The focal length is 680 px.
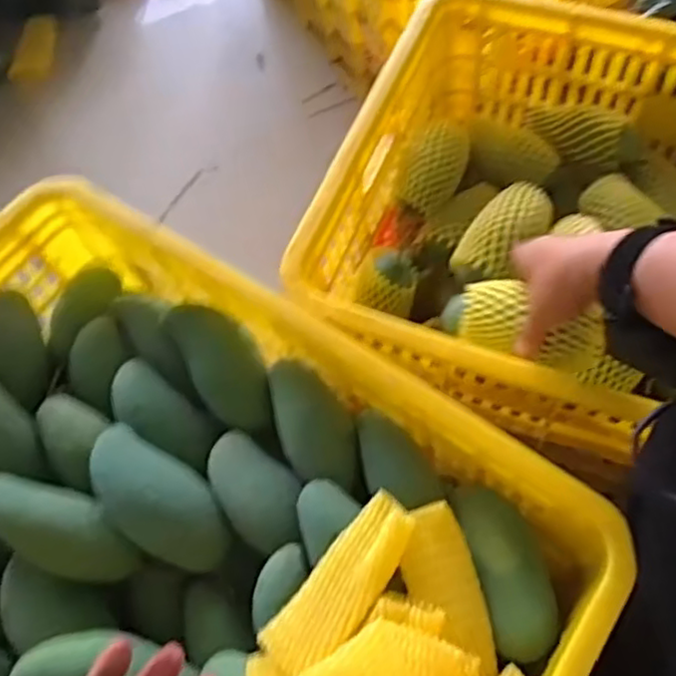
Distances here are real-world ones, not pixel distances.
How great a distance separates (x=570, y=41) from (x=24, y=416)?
65.9 centimetres

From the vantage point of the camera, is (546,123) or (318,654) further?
(546,123)

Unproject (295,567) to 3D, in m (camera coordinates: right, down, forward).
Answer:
(-0.028, 0.173, 0.525)

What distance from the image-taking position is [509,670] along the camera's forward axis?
469mm

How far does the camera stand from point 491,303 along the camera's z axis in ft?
1.85

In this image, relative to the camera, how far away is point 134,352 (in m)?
0.66

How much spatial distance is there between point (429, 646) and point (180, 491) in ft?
0.77

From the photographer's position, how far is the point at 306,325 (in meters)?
0.55

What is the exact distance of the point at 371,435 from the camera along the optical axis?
565 mm

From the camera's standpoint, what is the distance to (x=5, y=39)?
1.17m

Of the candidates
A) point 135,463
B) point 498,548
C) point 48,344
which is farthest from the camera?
point 48,344

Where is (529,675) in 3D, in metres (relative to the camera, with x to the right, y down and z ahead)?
(0.139, 0.239, 0.478)

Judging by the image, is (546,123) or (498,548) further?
(546,123)

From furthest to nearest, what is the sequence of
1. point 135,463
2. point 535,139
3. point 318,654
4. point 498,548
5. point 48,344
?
point 535,139 → point 48,344 → point 135,463 → point 498,548 → point 318,654

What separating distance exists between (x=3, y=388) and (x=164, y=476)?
0.19 meters

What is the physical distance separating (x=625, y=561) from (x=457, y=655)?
12.6 cm

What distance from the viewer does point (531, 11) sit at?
701 mm

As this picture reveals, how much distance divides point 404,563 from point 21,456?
337 millimetres

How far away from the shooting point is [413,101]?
73.5 cm

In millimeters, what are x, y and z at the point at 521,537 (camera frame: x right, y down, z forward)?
(143, 152, 512)

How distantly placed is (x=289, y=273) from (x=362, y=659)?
29.8 centimetres

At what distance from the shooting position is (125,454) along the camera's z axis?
56.8 centimetres

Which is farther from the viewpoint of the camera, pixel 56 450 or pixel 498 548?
pixel 56 450
